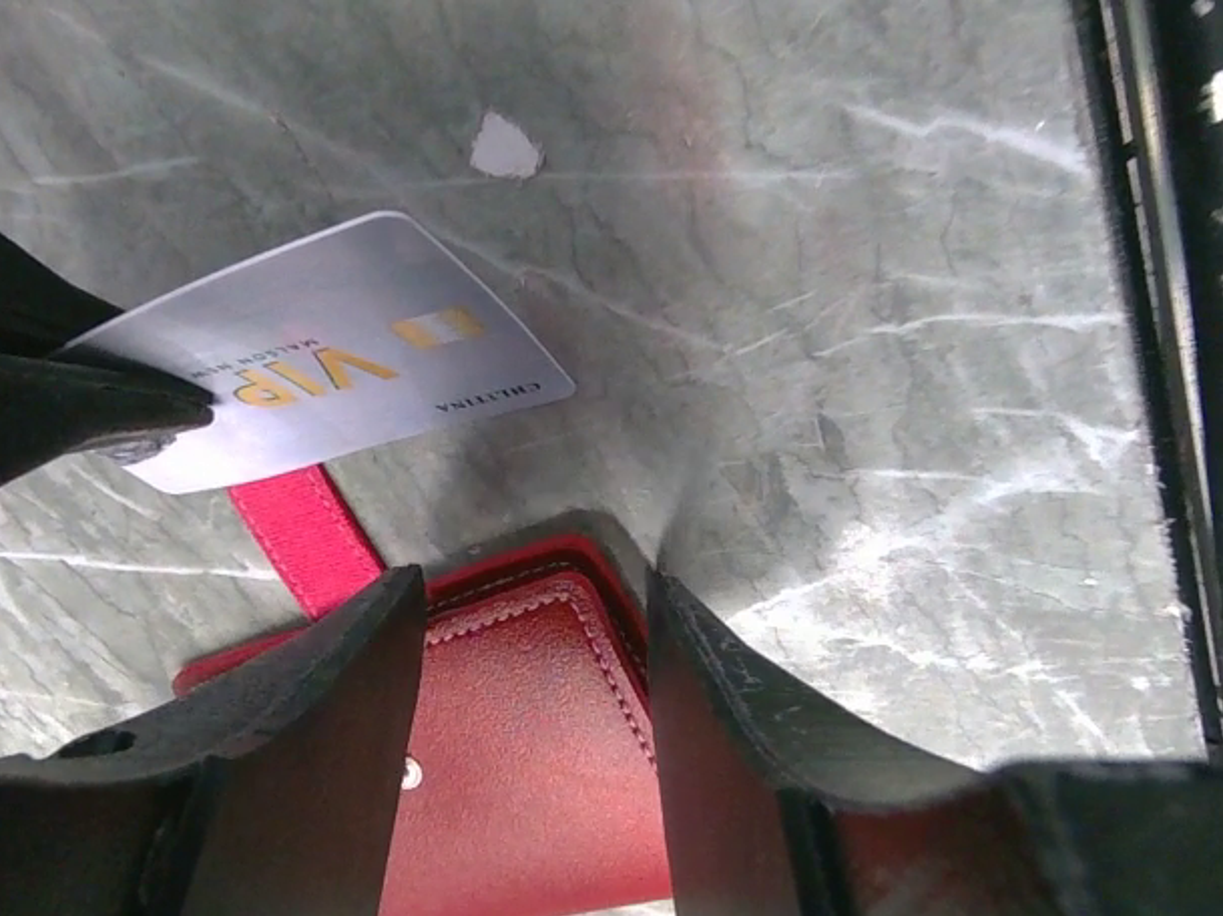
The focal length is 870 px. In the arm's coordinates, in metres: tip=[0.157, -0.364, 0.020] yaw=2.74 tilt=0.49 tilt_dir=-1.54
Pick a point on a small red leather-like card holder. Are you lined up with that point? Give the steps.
Small red leather-like card holder: at (527, 818)
Going straight down, the gripper lands at: (534, 589)
Offset right in the image: about -0.001 m
Offset up in the image: about -0.047 m
Image right, in the arm's axes = (cos(yaw), sin(yaw)) = (cos(2.74), sin(2.74)) = (-0.920, 0.391)
Image up, in the arm's axes = (-sin(yaw), cos(yaw)) = (-0.391, -0.920)
Move = offset right * image right + offset up * image up = -0.001 * (-0.920, 0.391) + (-0.047) * (-0.391, -0.920) = (0.019, 0.043) m
Target = tip + move = (0.157, -0.364) + (0.019, 0.043) = (0.176, -0.321) m
Distance to move = sqrt(0.019^2 + 0.043^2) = 0.047 m
Lined up (within 0.02 m)? 0.047 >= 0.02, so no
